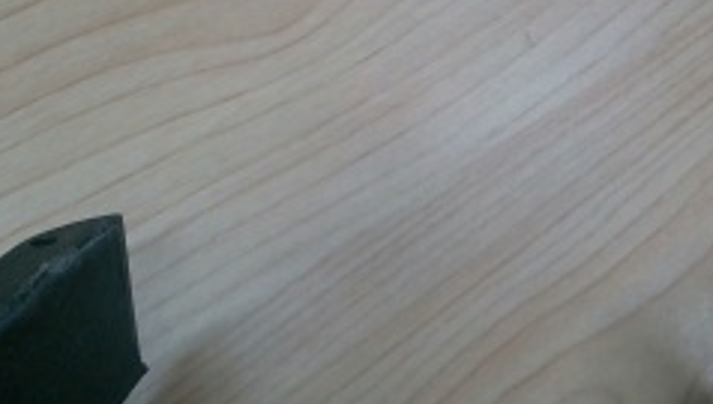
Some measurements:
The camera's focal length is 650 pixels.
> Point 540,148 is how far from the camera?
Roughly 4.8 inches.
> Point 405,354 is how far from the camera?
Roughly 4.1 inches.
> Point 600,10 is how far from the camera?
Roughly 5.4 inches.
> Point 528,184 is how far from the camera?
Roughly 4.7 inches.
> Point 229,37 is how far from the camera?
Roughly 5.4 inches.
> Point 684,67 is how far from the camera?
Roughly 5.1 inches.
